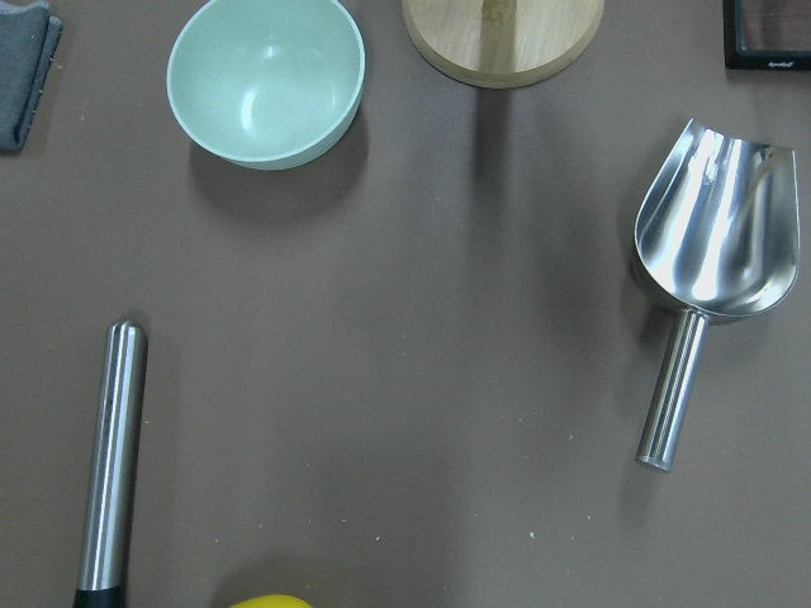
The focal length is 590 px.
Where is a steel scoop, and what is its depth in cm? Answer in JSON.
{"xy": [716, 231], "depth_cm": 37.0}
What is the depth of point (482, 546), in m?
0.367
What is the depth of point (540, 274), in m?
0.399
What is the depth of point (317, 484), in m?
0.384
